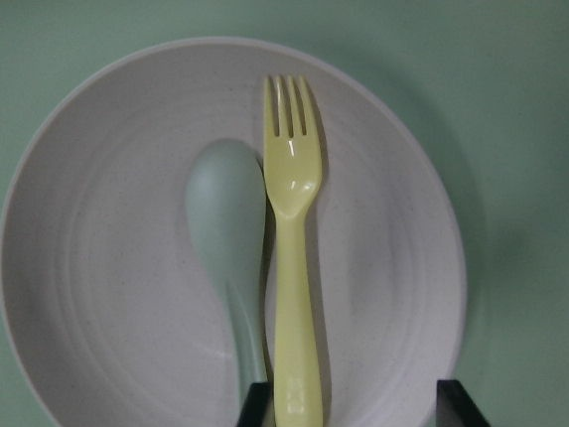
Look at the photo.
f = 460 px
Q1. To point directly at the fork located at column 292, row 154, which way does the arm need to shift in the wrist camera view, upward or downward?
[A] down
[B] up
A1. B

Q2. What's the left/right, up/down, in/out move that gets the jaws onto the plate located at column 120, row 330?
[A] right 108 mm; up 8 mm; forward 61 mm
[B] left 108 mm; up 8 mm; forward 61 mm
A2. B

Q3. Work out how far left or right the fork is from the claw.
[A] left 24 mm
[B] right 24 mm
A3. A

